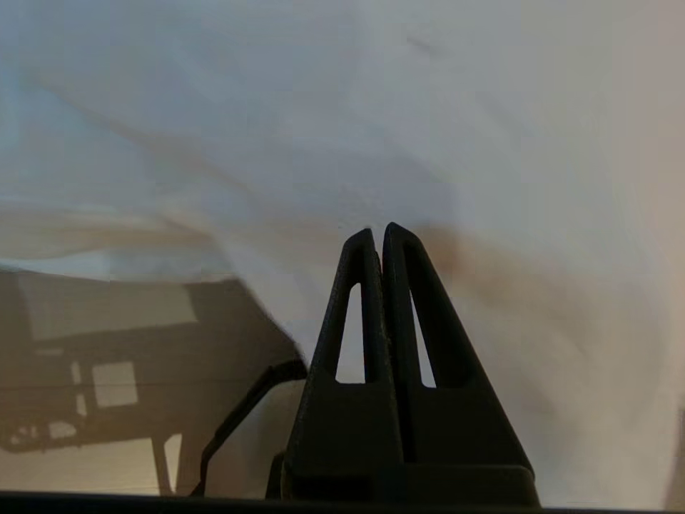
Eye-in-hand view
how far away is the surface at column 113, row 308 from the surface at column 576, row 193
Answer in centimeters.
Answer:
76.1
Which is the more faraway one, the surface at column 523, row 183 or the surface at column 113, row 308?
Answer:
surface at column 113, row 308
What is the direct line distance between the surface at column 598, row 195 and the surface at column 509, row 175 (centimeters)?
Answer:
4.6
how far apart the surface at column 548, row 204 and the surface at column 169, row 468
Answer in centimeters.
Answer:
84.5
